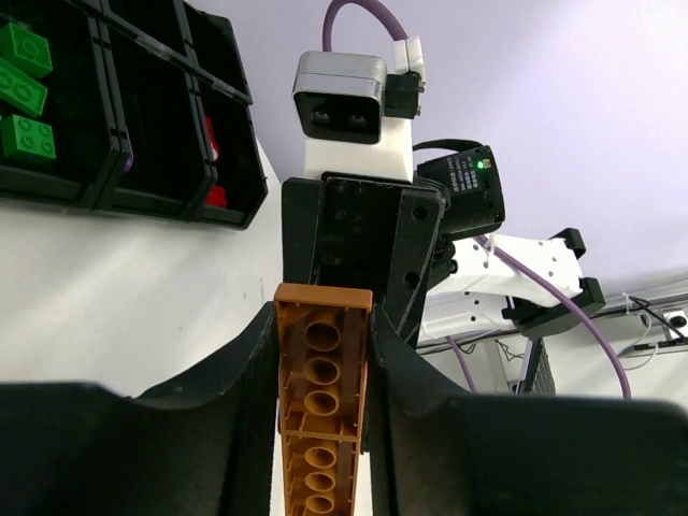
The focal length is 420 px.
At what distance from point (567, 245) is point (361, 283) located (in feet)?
1.131

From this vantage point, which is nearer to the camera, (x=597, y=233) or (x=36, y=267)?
(x=36, y=267)

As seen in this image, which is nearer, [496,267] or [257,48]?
[496,267]

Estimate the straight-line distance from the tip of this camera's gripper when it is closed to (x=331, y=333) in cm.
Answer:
3.7

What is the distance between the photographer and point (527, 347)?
0.794m

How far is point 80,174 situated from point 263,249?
34.2cm

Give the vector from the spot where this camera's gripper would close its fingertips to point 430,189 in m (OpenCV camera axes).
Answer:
(0.049, -0.053, 0.059)

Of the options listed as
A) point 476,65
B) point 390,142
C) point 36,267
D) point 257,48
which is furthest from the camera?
point 257,48

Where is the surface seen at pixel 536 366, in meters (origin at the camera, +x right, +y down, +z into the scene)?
(0.363, 0.197, 0.781)

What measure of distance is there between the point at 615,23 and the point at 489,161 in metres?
0.520

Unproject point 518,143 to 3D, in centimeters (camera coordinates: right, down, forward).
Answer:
(30.2, -20.1, 71.8)

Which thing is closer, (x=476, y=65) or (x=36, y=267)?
(x=36, y=267)

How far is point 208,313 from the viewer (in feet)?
1.741

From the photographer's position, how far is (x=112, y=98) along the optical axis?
37.7 centimetres

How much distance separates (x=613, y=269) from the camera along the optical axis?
2.651 feet

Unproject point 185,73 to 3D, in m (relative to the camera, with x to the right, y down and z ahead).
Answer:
(-0.184, -0.219, 0.489)

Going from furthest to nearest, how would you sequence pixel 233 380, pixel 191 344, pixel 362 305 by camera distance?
pixel 191 344 → pixel 362 305 → pixel 233 380

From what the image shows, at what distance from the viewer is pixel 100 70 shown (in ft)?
1.223

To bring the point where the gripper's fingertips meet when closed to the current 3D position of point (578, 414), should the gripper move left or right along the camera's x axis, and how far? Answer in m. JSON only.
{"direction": "right", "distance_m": 0.026}

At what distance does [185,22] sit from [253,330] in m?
0.531

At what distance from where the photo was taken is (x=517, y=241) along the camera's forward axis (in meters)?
0.437

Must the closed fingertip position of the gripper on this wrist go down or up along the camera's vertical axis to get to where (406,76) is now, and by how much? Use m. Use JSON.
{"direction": "up", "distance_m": 0.105}

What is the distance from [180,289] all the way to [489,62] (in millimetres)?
575

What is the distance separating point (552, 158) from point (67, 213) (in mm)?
714

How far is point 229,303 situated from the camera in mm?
574

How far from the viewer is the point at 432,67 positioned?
2.236 feet

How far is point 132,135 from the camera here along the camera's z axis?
19.49 inches
